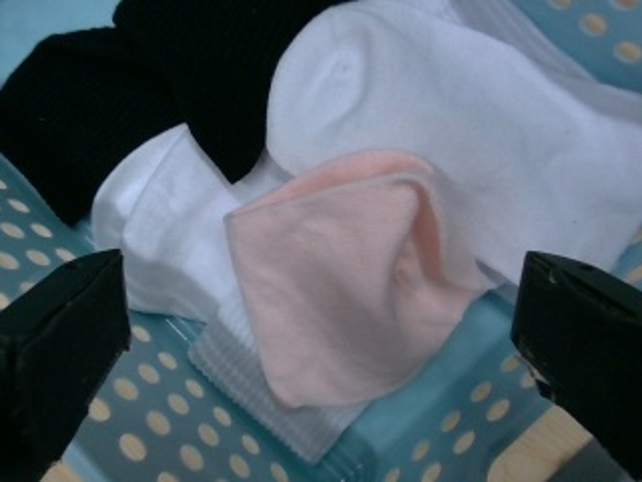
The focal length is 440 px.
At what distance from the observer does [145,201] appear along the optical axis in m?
0.173

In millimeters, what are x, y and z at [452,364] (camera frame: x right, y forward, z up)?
(52, 180, -50)

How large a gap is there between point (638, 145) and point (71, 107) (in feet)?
0.719

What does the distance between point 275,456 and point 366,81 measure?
14.5cm

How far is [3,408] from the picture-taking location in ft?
0.184

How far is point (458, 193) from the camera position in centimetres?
15.4

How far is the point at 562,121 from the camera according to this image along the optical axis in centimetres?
15.9

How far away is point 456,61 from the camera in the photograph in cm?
16.1

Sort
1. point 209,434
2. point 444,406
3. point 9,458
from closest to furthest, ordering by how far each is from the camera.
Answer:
point 9,458 → point 209,434 → point 444,406

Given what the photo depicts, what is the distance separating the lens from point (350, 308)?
0.144m

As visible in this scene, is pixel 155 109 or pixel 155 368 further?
pixel 155 109

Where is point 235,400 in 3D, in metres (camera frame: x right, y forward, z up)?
(-0.035, 0.174, -0.065)

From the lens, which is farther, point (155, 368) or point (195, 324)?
point (195, 324)

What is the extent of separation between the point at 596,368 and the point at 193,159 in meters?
0.151

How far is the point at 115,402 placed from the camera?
0.127m

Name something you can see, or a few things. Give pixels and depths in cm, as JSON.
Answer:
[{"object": "black sock", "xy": [129, 83], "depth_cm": 18.0}, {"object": "pink sock", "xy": [340, 272], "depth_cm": 13.9}, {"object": "white socks", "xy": [482, 131], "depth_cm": 15.3}]

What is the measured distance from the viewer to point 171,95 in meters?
0.179

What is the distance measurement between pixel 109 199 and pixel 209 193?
0.142ft
